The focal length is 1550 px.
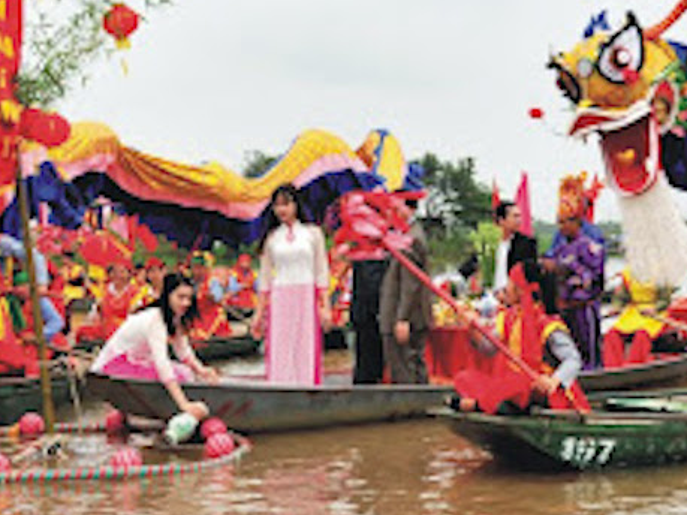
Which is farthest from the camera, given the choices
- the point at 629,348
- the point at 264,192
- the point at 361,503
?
the point at 264,192

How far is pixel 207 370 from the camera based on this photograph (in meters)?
11.5

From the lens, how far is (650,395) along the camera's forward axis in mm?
11504

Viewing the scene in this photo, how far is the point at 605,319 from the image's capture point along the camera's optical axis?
19.0 m

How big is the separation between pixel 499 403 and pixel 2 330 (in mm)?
4798

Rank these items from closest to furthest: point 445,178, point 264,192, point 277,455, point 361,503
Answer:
point 361,503 → point 277,455 → point 264,192 → point 445,178

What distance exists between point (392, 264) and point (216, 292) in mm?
7434

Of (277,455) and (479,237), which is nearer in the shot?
(277,455)

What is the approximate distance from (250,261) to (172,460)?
577 inches

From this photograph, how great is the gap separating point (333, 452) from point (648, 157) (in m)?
3.21

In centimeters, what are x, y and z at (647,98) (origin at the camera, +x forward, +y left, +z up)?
(1130, -225, 118)

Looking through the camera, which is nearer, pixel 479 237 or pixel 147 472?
pixel 147 472

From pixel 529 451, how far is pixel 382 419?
300 centimetres

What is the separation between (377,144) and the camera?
19.5m

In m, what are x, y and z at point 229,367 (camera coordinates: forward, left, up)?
(19.42, 1.39, -1.35)

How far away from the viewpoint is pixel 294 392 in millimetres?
11421

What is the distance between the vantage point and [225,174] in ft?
62.7

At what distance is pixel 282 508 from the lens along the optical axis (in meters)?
8.90

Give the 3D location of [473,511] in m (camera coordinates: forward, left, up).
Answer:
(8.62, -0.73, -1.41)

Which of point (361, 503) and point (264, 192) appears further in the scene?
point (264, 192)

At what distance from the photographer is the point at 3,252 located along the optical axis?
1266cm

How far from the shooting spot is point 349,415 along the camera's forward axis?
39.3 ft

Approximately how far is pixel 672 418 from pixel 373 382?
4199 mm
